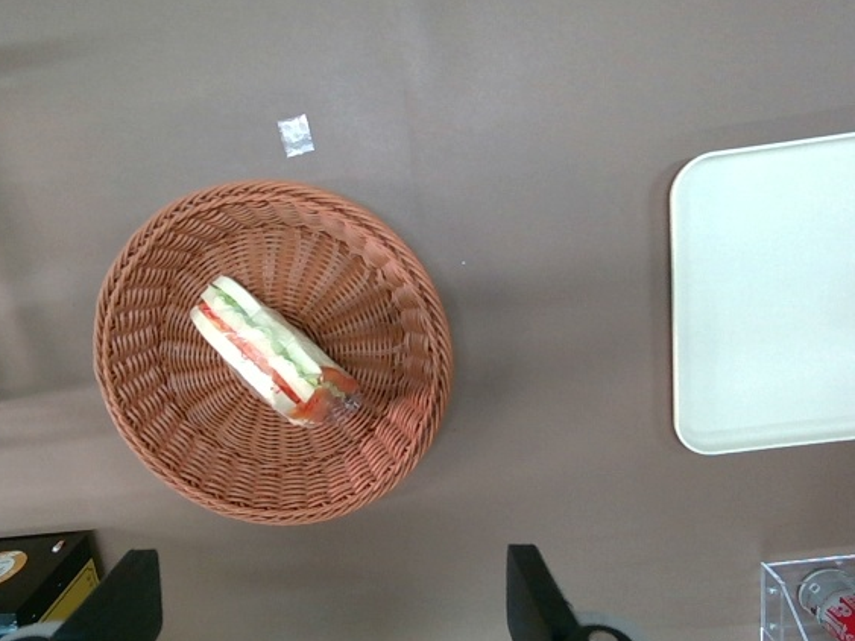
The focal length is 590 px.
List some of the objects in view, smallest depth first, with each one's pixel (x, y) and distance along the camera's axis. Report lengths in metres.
1. wrapped sandwich: [278, 362]; 0.425 m
2. white rectangular tray: [763, 237]; 0.488 m
3. small silver sticker: [295, 132]; 0.491 m
4. brown wicker basket: [333, 268]; 0.502 m

